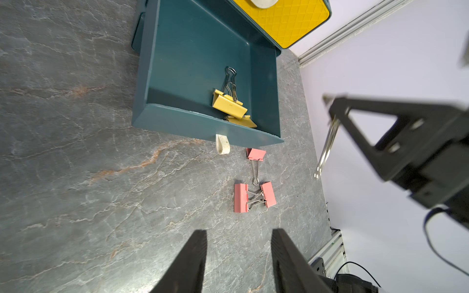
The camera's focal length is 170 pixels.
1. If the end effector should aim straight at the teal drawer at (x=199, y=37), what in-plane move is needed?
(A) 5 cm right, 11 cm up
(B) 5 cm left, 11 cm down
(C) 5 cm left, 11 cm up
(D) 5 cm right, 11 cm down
(C)
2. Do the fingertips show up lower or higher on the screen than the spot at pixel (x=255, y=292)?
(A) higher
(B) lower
(A)
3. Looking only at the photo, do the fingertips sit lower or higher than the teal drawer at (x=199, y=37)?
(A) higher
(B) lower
(B)
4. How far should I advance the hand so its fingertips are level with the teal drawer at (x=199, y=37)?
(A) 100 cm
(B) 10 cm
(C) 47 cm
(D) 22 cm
(D)
